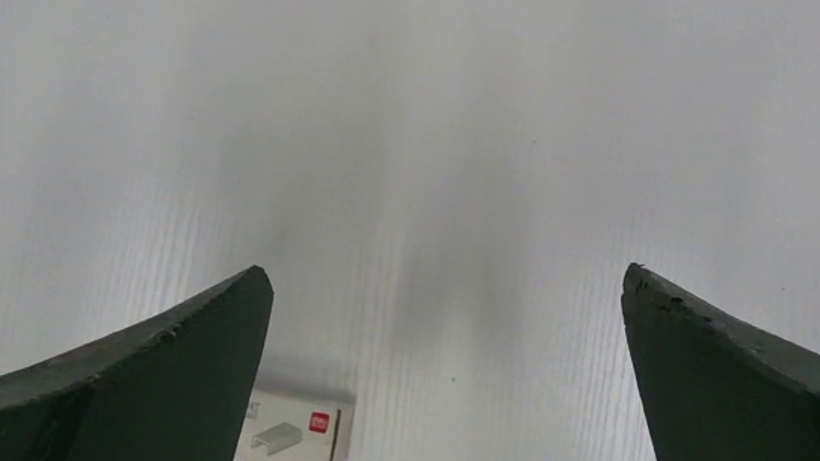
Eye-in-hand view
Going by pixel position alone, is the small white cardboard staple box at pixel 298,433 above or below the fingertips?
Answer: Below.
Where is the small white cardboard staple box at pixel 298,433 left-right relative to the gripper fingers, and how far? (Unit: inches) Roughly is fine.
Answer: 3 inches to the left.
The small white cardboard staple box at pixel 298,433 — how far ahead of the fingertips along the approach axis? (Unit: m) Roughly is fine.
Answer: About 0.01 metres.
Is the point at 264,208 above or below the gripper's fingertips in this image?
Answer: Above.
